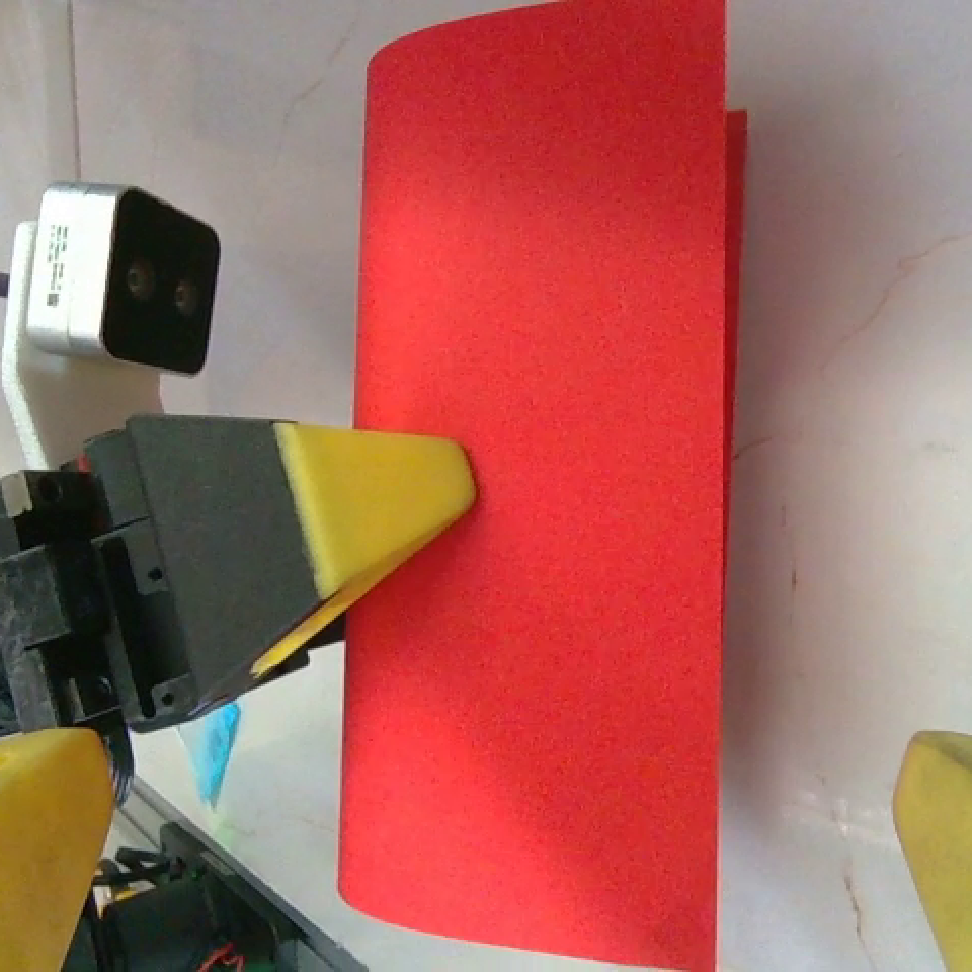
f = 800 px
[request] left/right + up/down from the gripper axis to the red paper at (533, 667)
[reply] Shift 0.7 cm right and 3.6 cm down.
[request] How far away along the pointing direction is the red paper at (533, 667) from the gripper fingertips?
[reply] The red paper at (533, 667) is 6.2 cm ahead.
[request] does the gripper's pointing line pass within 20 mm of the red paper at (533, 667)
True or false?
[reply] False.
